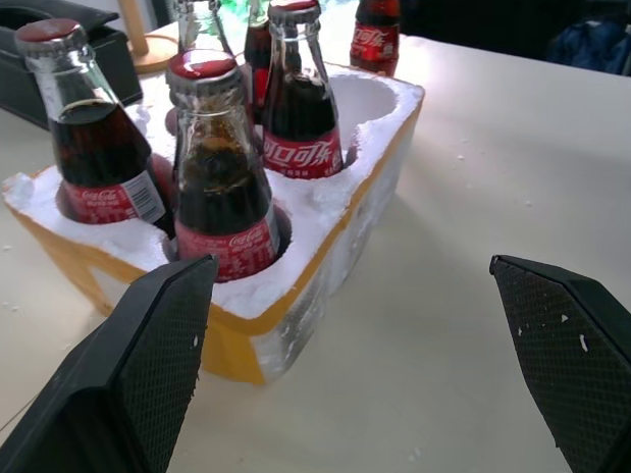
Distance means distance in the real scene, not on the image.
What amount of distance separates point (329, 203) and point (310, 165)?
0.035 metres

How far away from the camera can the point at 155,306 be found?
0.069 metres

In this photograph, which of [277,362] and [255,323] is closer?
[255,323]

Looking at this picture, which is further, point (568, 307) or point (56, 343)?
point (56, 343)

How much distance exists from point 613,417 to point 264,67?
0.290 m

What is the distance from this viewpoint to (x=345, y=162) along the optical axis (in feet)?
0.883

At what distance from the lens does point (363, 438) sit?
221 millimetres

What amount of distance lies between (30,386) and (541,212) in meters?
0.408

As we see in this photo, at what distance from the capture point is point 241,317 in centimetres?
16.4

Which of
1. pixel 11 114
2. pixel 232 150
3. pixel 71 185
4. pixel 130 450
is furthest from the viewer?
pixel 11 114

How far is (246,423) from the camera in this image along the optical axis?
0.225 metres

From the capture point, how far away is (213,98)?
14.5 cm

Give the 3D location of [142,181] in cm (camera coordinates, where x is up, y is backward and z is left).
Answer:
(2.8, -20.8, 8.9)

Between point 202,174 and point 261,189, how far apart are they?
0.093ft

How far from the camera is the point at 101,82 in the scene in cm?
18.5

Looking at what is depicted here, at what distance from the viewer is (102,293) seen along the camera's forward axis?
0.744ft

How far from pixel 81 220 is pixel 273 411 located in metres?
0.148

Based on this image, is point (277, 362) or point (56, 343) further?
point (56, 343)

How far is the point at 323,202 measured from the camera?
216 millimetres

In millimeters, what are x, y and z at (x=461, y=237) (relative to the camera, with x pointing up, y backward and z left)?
(-1, -331, -121)

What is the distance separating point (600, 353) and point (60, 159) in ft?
0.715

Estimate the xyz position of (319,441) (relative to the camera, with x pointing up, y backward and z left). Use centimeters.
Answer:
(-11.3, -21.9, -0.2)

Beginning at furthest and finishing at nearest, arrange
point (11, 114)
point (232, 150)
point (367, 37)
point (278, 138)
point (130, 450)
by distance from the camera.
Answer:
point (11, 114)
point (367, 37)
point (278, 138)
point (232, 150)
point (130, 450)
